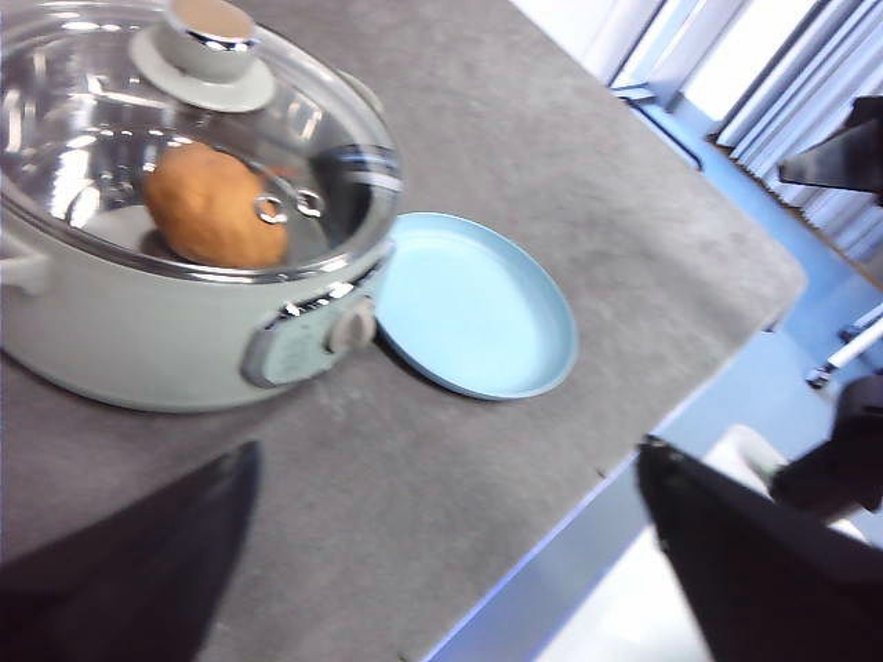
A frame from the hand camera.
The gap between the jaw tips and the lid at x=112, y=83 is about 0.365 m.
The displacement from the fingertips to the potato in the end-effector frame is 0.143 m to the left, 0.021 m up and 0.249 m forward.
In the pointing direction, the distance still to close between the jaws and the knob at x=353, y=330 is 0.231 m.
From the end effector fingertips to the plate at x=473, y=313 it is 0.412 m.
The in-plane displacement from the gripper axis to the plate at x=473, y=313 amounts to 0.019 m to the right and 0.103 m down.
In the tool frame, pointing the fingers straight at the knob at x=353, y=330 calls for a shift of 0.058 m to the left and 0.057 m down.
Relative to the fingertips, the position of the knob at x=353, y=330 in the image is higher.
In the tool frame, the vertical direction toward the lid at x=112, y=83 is up.
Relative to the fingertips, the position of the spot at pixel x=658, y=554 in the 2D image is lower.
